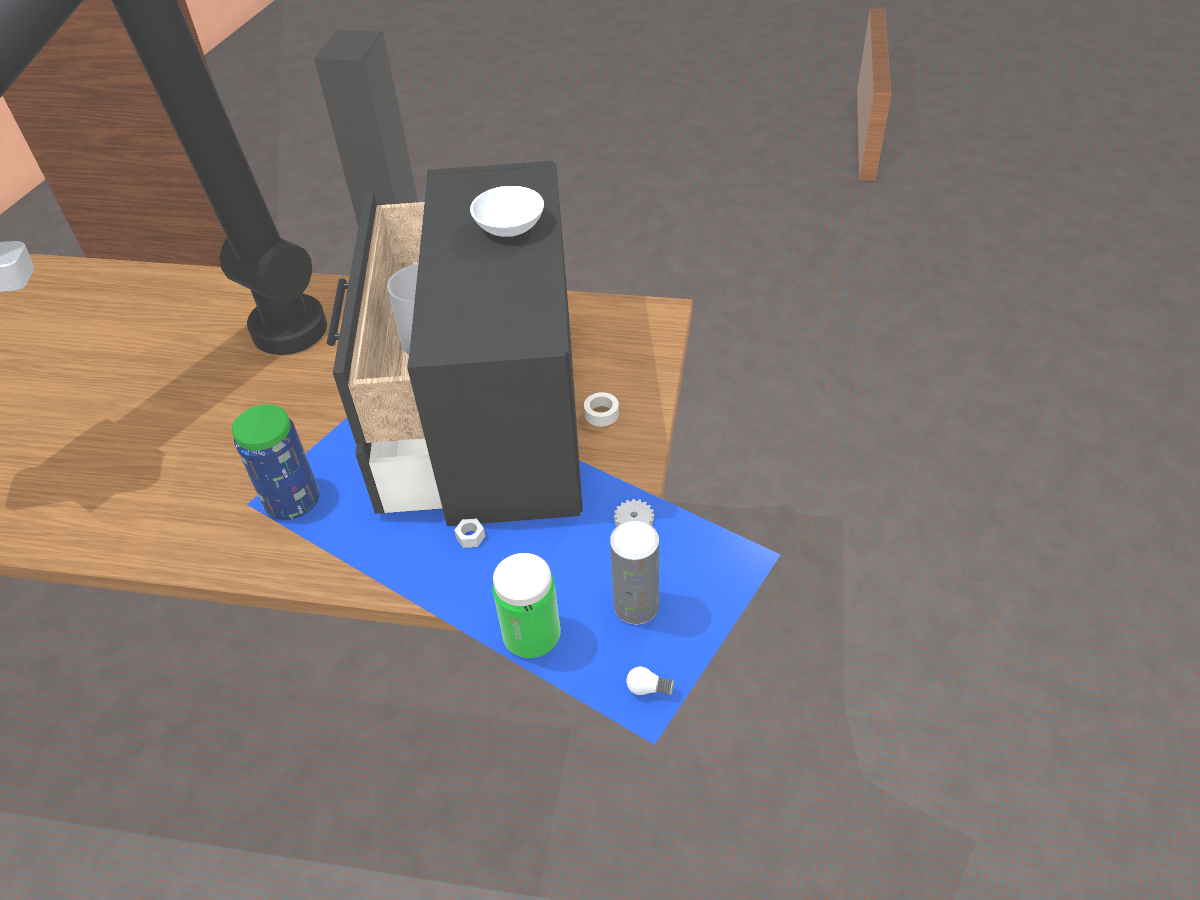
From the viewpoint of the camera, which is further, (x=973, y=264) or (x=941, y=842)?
(x=973, y=264)

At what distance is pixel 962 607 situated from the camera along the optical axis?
206.8 cm

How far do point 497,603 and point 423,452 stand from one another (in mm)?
338

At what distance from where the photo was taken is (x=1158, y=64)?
142.64 inches

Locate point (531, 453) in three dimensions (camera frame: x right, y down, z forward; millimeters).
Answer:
(-82, 4, 1171)

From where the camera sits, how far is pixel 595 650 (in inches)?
44.34

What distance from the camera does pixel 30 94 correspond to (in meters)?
2.616

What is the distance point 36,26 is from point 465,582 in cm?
75.5

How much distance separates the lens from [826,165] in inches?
128.09

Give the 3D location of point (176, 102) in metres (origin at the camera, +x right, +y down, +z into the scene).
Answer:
(-0.518, -0.425, 1.204)

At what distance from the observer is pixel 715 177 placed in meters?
3.233

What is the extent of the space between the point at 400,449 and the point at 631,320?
42.2cm

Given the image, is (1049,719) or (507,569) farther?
(1049,719)

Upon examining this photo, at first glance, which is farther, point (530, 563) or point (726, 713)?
point (726, 713)

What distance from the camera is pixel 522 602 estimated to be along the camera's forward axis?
1.040 metres

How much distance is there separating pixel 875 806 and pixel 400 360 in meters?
1.196

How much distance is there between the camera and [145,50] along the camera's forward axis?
3.783 ft

